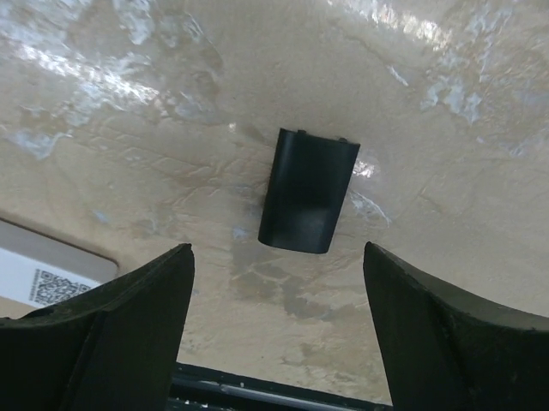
[INFO] the spot at pixel (412, 256) z distance from camera: 0.198 metres
[INFO] distance camera to the spot at pixel (67, 279): 0.177 metres
[INFO] depth at the spot at pixel (182, 394): 0.262 metres
[INFO] the spot at pixel (277, 166) depth (from camera): 0.164 metres
[INFO] distance from camera to the spot at pixel (153, 169): 0.170 metres
[INFO] the spot at pixel (171, 139) range from camera: 0.163 metres
[INFO] distance from camera to the spot at pixel (177, 389): 0.260 metres
